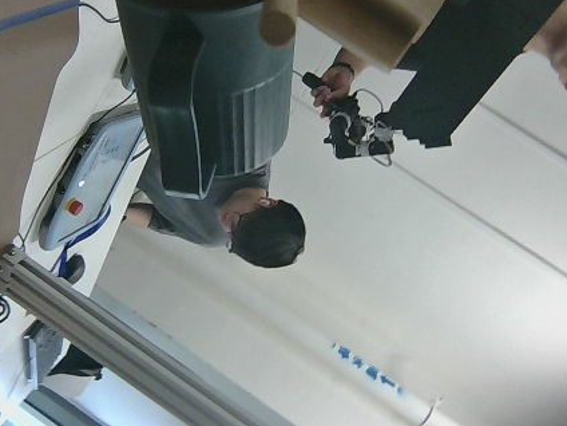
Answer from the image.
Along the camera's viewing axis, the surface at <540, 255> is 263.2 centimetres out.
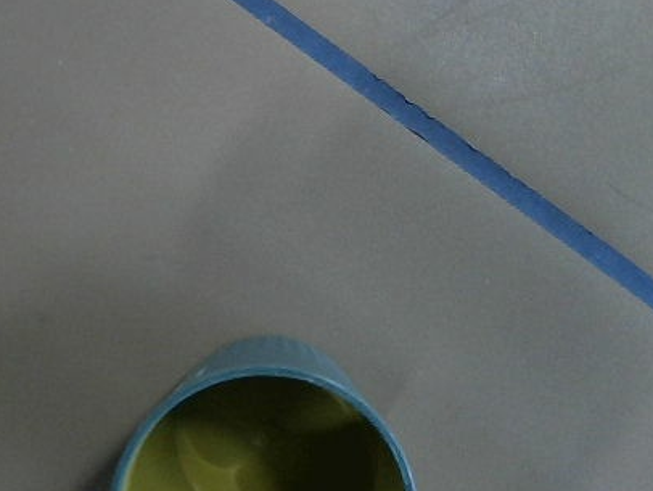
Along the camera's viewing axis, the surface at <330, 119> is 30.2 centimetres out.
